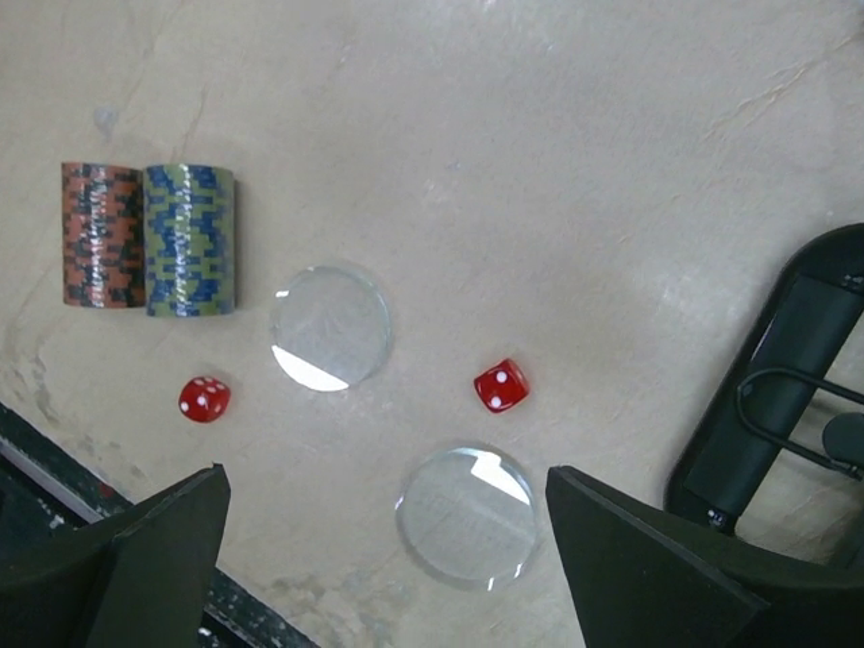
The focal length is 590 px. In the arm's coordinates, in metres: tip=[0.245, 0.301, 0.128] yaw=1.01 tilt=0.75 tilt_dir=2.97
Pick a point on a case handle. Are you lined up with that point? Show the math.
Case handle: pixel (799, 351)
Spot straight below the gripper: (476, 398)
Error right in the image ≈ 0.117 m
Error up in the image ≈ 0.025 m
Image right, in the arm's axes = (cos(yaw), sin(yaw)) = (cos(1.01), sin(1.01)) = (0.532, 0.847)
Image up, in the arm's axes = (-sin(yaw), cos(yaw)) = (-0.847, 0.532)
Move = error right × image right + error up × image up = 0.117 × (0.532, 0.847) + 0.025 × (-0.847, 0.532) = (0.041, 0.112) m
Goal = tip + move = (0.245, 0.301) + (0.041, 0.112) = (0.286, 0.413) m
Distance to move = √(0.041² + 0.112²) = 0.119 m
Lined up (within 0.02 m)? 0.119 ≥ 0.02, so no
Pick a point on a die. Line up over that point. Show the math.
Die: pixel (500, 385)
Spot straight below the gripper: (476, 398)
Error right in the image ≈ 0.013 m
Error up in the image ≈ 0.008 m
Image right, in the arm's axes = (cos(yaw), sin(yaw)) = (cos(1.01), sin(1.01)) = (0.532, 0.847)
Image up, in the arm's axes = (-sin(yaw), cos(yaw)) = (-0.847, 0.532)
Move = error right × image right + error up × image up = 0.013 × (0.532, 0.847) + 0.008 × (-0.847, 0.532) = (0.000, 0.015) m
Goal = tip + move = (0.245, 0.301) + (0.000, 0.015) = (0.245, 0.316) m
Distance to move = √(0.000² + 0.015²) = 0.015 m
Lined up before the move (within 0.02 m)? 0.015 < 0.02, so yes
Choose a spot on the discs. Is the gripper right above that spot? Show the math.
Discs: pixel (466, 513)
Spot straight below the gripper: (476, 398)
Error right in the image ≈ -0.005 m
Error up in the image ≈ -0.054 m
Image right, in the arm's axes = (cos(yaw), sin(yaw)) = (cos(1.01), sin(1.01)) = (0.532, 0.847)
Image up, in the arm's axes = (-sin(yaw), cos(yaw)) = (-0.847, 0.532)
Move = error right × image right + error up × image up = -0.005 × (0.532, 0.847) + (-0.054) × (-0.847, 0.532) = (0.043, -0.033) m
Goal = tip + move = (0.245, 0.301) + (0.043, -0.033) = (0.288, 0.268) m
Distance to move = √(0.043² + (-0.033)²) = 0.054 m
Lined up (within 0.02 m)? 0.054 ≥ 0.02, so no
